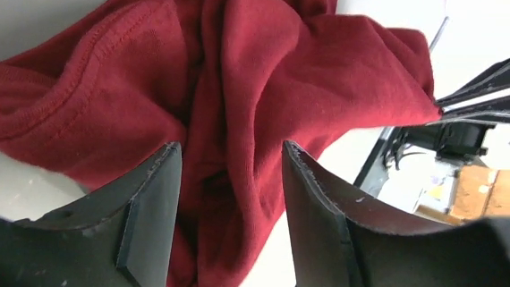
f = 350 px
Q1. How far is it, along the gripper's heading, from the fingertips to the maroon cloth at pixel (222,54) in centimetres?
A1. Around 5.1 cm.

